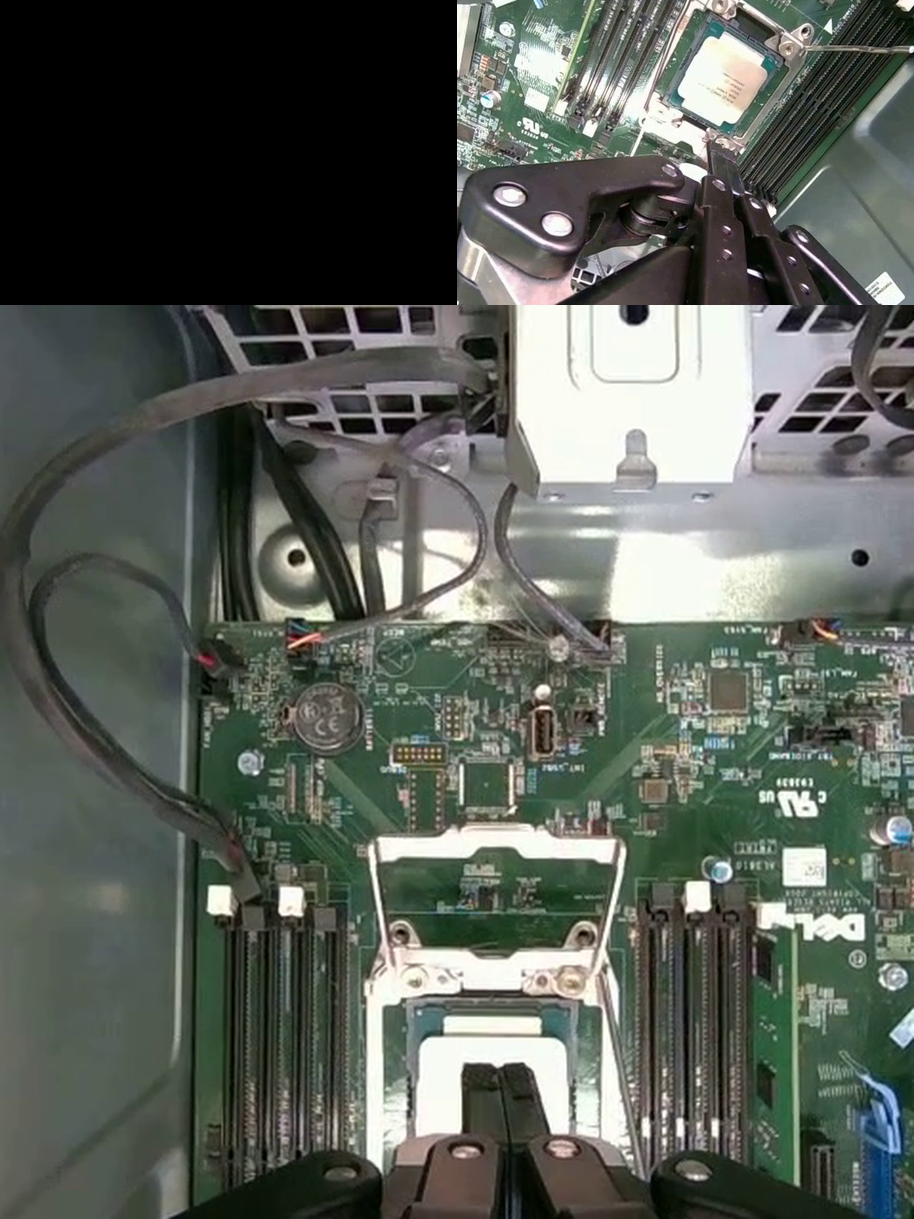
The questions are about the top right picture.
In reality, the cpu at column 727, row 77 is 0.04 m wide.
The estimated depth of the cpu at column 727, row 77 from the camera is 0.19 m.
